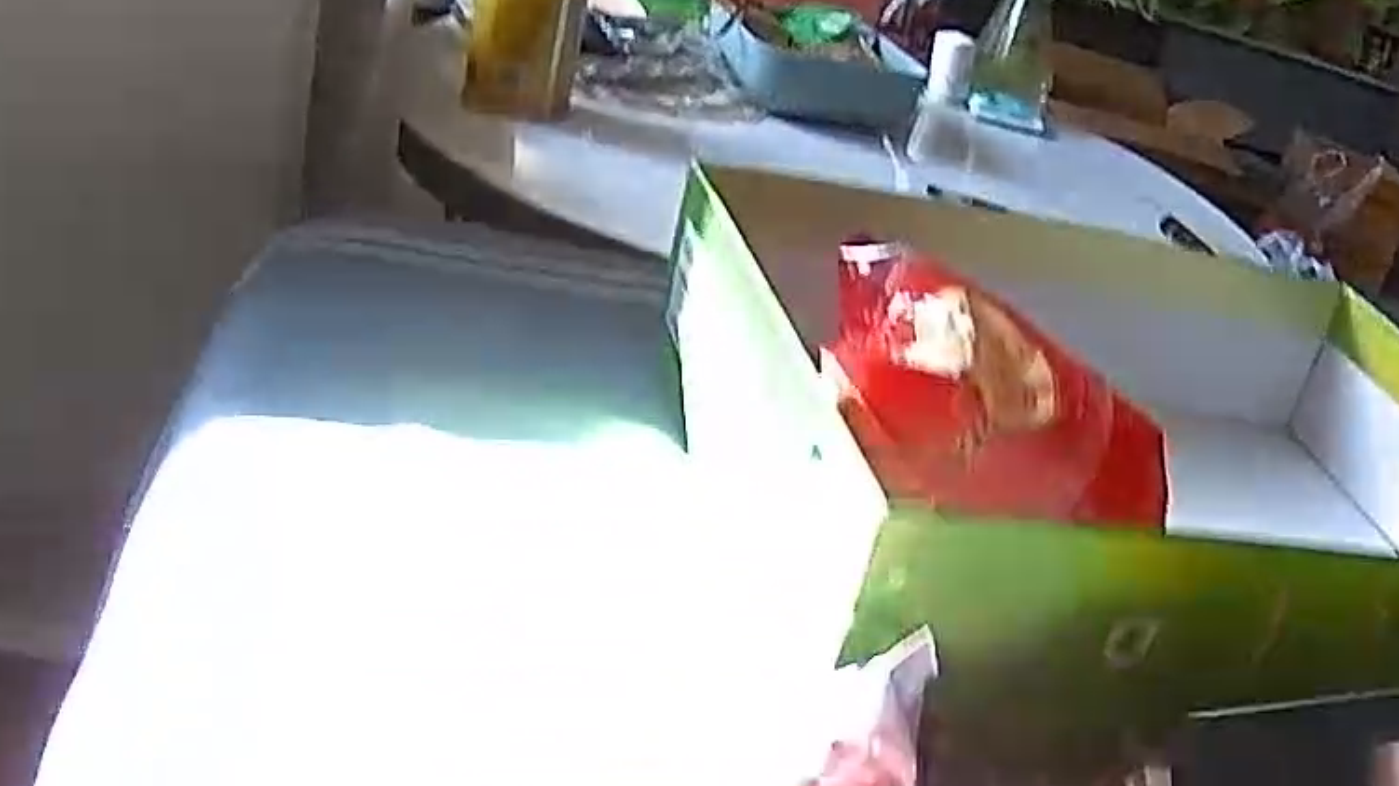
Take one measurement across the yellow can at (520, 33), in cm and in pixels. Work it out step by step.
Real span: about 8.1 cm
Opposite edges: (468, 23), (579, 44)
Apparent span = sqrt((579 - 468)^2 + (44 - 23)^2) = 113 px
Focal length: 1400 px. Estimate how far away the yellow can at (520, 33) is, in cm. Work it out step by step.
Distance from the camera = focal length * real span / apparent span = 1400 * 8.1 / 113 = 100.4 cm
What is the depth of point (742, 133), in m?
1.027
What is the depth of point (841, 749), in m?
0.252
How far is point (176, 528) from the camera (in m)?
0.334
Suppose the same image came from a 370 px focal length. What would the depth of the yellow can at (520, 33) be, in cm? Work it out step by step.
Distance from the camera = focal length * real span / apparent span = 370 * 8.1 / 113 = 26.5 cm
